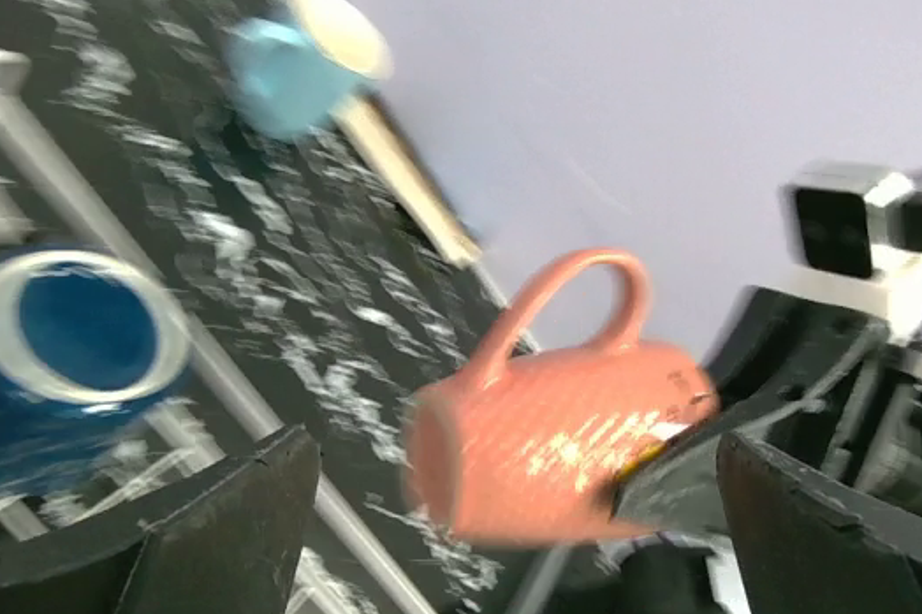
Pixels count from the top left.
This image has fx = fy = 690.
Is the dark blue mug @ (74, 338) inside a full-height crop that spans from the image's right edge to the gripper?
No
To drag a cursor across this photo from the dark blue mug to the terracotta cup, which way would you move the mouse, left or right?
Right
